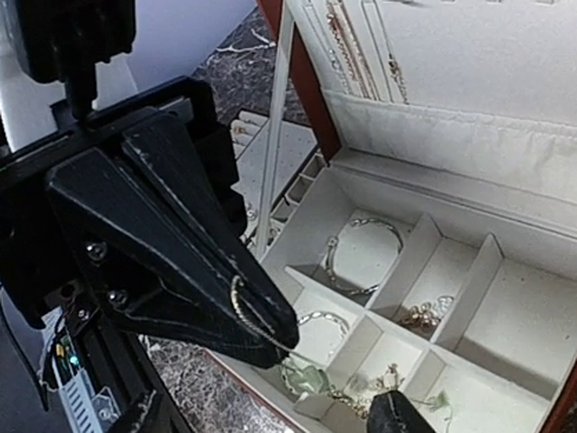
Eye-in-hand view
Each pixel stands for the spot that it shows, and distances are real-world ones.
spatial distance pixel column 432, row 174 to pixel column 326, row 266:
12 cm
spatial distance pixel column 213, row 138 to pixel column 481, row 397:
22 cm
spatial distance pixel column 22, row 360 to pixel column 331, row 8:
58 cm
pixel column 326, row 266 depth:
38 cm
